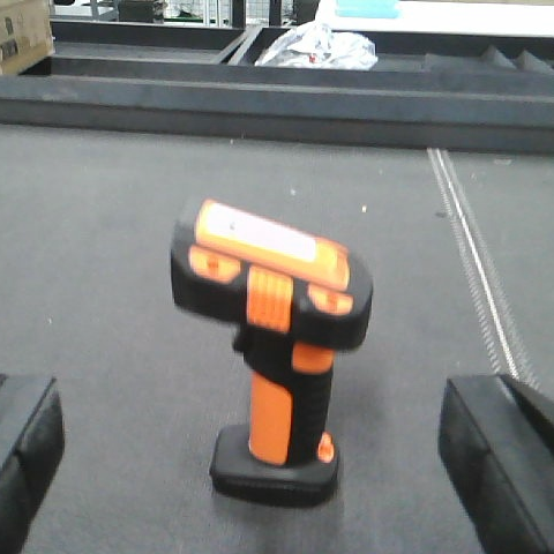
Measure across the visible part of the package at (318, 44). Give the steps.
Physical size: about 28.3 cm
Endpoints: (273, 43), (374, 47)
Apparent size = sqrt((374 - 273)^2 + (47 - 43)^2) = 101 px
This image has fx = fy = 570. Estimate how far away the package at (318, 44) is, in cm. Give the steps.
Depth = focal length * physical size / apparent size = 570 * 28.3 / 101 = 159.7 cm
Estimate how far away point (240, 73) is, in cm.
109.6
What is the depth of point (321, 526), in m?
0.34
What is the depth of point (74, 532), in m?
0.34
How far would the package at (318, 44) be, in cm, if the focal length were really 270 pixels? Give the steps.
Depth = focal length * physical size / apparent size = 270 * 28.3 / 101 = 75.7 cm
